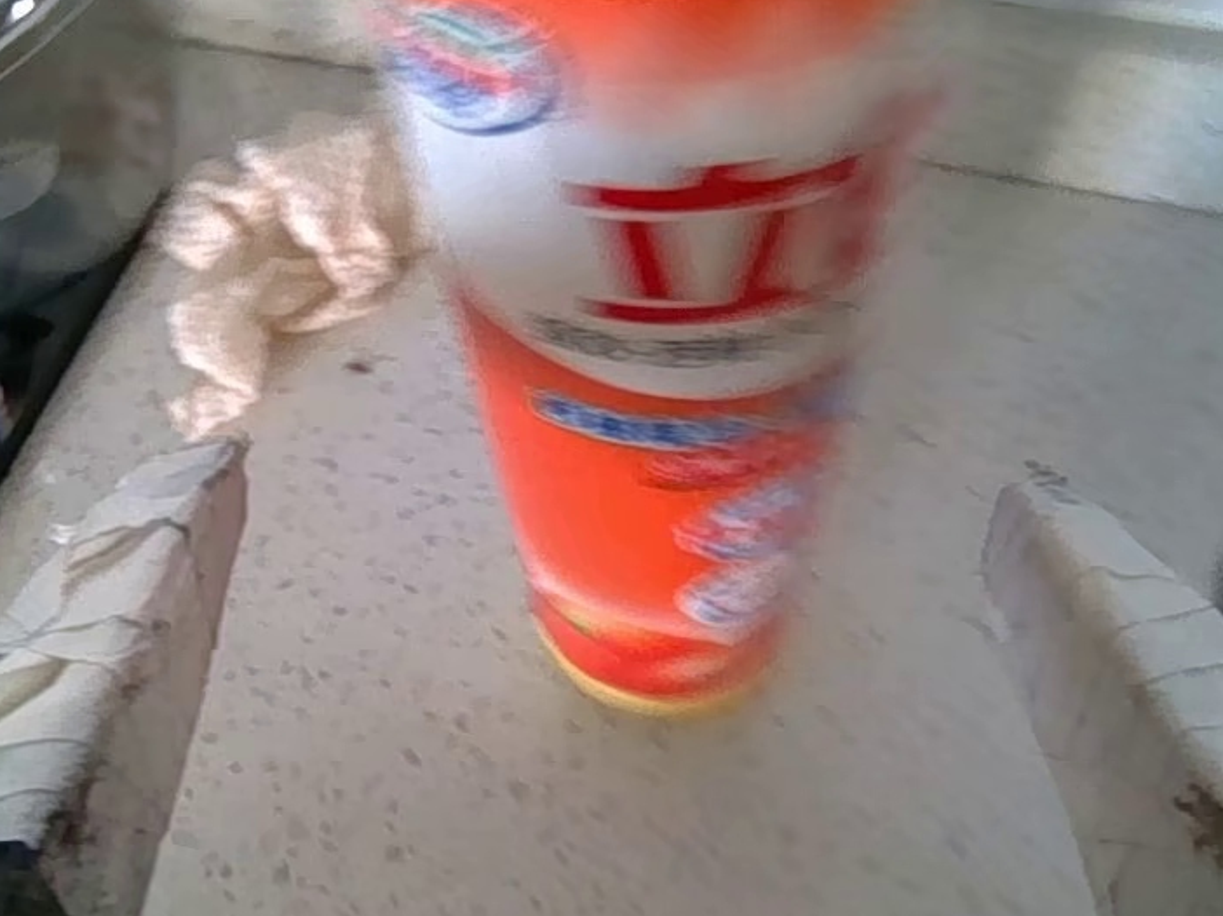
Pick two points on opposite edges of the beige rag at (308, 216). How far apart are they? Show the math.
Actual size ≈ 7.9 cm
Endpoints: (170, 335), (389, 149)
Apparent size = √((389 - 170)² + (335 - 149)²) = 287 px
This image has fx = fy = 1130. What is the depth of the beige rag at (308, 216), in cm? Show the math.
Depth = focal length × actual size / apparent size = 1130 × 7.9 / 287 = 31.1 cm
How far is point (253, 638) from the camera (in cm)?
26.9
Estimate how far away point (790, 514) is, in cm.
18.1
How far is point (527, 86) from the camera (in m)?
0.11
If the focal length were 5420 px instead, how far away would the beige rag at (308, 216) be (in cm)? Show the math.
Depth = focal length × actual size / apparent size = 5420 × 7.9 / 287 = 149.2 cm
